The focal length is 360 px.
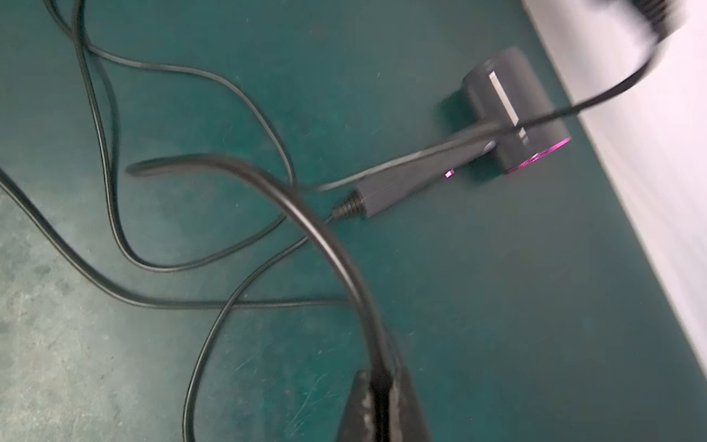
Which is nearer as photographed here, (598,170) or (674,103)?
(674,103)

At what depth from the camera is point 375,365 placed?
0.303 feet

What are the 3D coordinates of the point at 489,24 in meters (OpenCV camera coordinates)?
(0.183, -0.247, 0.456)

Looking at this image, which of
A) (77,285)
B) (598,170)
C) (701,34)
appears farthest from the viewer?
(598,170)

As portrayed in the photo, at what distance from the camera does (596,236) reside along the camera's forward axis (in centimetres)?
44.7

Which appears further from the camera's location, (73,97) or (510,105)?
(510,105)

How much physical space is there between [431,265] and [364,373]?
0.295 meters

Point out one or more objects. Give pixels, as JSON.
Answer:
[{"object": "cord", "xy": [370, 339]}]

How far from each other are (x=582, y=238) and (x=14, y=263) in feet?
1.835

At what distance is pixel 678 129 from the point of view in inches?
15.60

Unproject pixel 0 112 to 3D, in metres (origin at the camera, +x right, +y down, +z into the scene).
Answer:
(-0.281, -0.082, 0.304)

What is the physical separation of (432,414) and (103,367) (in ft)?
0.917

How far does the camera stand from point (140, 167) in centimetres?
32.3

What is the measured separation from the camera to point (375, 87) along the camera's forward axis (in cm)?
39.6

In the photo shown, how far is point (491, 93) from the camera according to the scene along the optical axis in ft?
1.214

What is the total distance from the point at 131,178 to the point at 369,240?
8.55 inches

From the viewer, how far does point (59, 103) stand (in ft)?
1.034

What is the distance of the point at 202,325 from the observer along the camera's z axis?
0.319m
